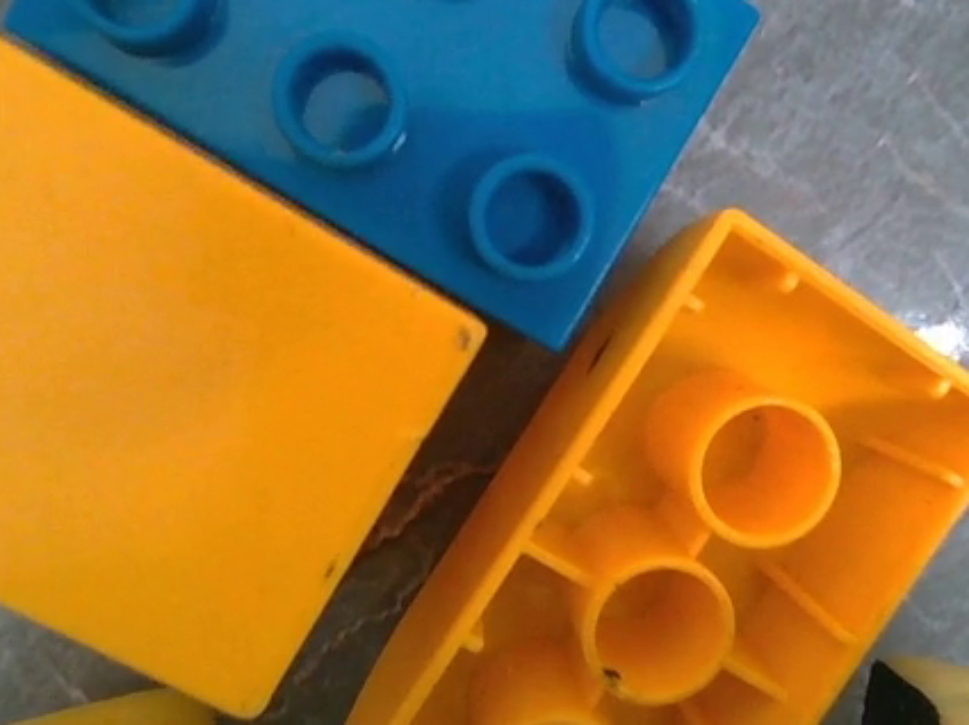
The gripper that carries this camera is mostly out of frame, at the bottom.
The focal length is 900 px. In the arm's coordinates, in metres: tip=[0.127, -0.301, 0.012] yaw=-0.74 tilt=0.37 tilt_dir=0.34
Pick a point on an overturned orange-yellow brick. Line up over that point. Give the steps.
Overturned orange-yellow brick: at (664, 605)
Where the gripper would land: (549, 708)
Gap right in the picture ~ 0.009 m
Gap up in the picture ~ 0.015 m
Picture right, in the arm's axes = (cos(yaw), sin(yaw)) = (cos(-0.74), sin(-0.74)) = (0.738, -0.674)
Picture up, in the arm's axes = (-sin(yaw), cos(yaw)) = (0.674, 0.738)
Move = gap right * picture right + gap up * picture up = 0.009 * (0.738, -0.674) + 0.015 * (0.674, 0.738) = (0.017, 0.005) m
Target = tip + move = (0.127, -0.301) + (0.017, 0.005) = (0.144, -0.296) m
Length of the move = sqrt(0.017**2 + 0.005**2) = 0.018 m
Already lined up (within 0.02 m)? 0.018 < 0.02, so yes
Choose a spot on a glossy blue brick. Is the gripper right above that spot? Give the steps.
Glossy blue brick: at (393, 55)
Where the gripper would land: (549, 708)
Gap right in the picture ~ -0.013 m
Gap up in the picture ~ 0.061 m
Picture right, in the arm's axes = (cos(yaw), sin(yaw)) = (cos(-0.74), sin(-0.74)) = (0.738, -0.674)
Picture up, in the arm's axes = (-sin(yaw), cos(yaw)) = (0.674, 0.738)
Move = gap right * picture right + gap up * picture up = -0.013 * (0.738, -0.674) + 0.061 * (0.674, 0.738) = (0.032, 0.054) m
Target = tip + move = (0.127, -0.301) + (0.032, 0.054) = (0.159, -0.247) m
Length of the move = sqrt(0.032**2 + 0.054**2) = 0.063 m
Lined up (within 0.02 m)? 0.063 >= 0.02, so no
